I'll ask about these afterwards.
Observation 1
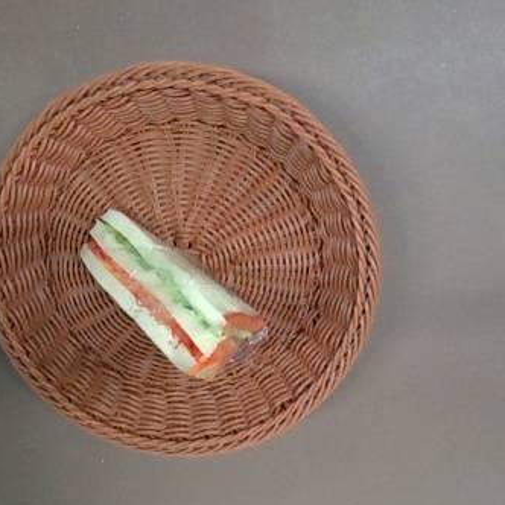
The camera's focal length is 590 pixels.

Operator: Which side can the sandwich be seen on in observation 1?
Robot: left
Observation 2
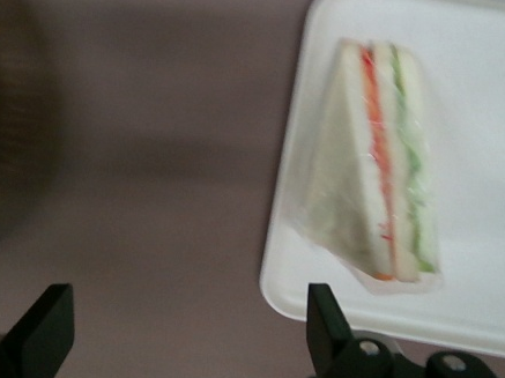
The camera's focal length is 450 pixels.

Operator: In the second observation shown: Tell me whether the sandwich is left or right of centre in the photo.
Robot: right
